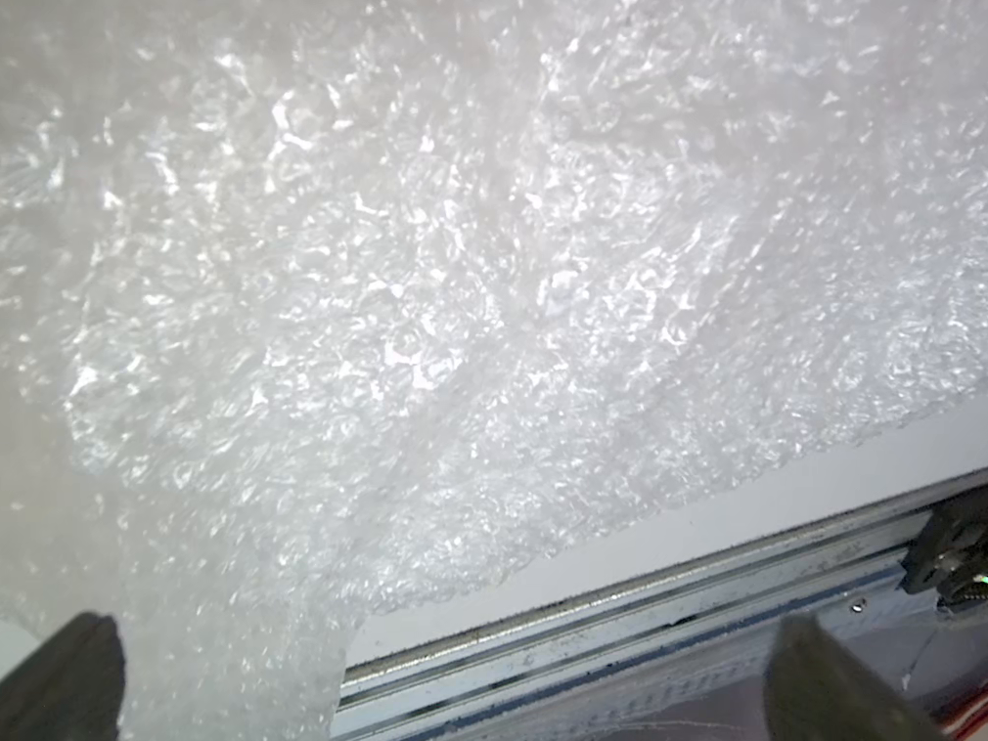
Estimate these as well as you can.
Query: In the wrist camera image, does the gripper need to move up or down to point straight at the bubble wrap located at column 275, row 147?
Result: up
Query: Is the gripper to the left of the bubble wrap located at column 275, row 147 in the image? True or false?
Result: false
